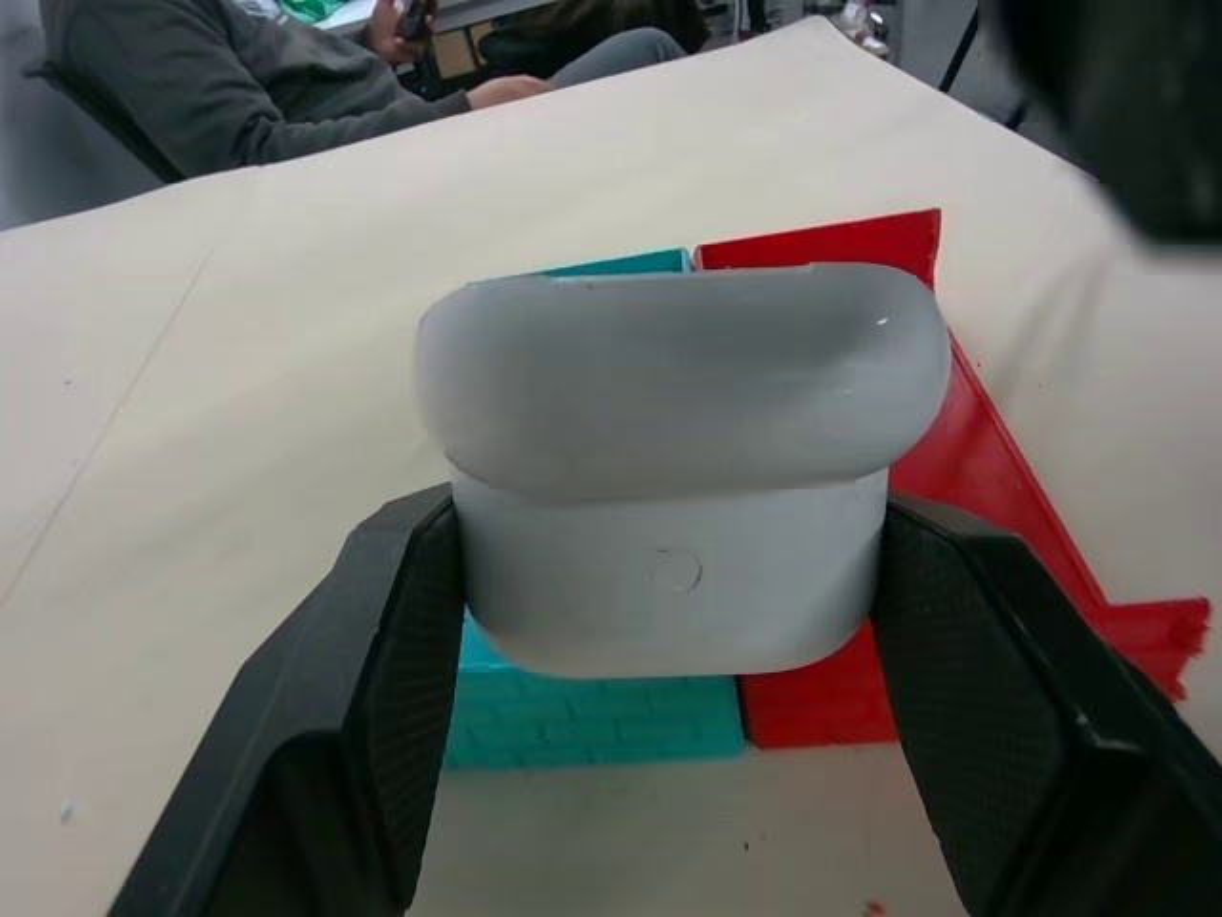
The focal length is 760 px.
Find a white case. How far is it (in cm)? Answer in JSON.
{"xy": [676, 470], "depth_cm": 7.6}
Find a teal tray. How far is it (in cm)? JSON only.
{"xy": [575, 717], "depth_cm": 13.5}
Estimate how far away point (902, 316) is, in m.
0.076
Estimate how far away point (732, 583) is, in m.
0.083
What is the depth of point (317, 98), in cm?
96.8
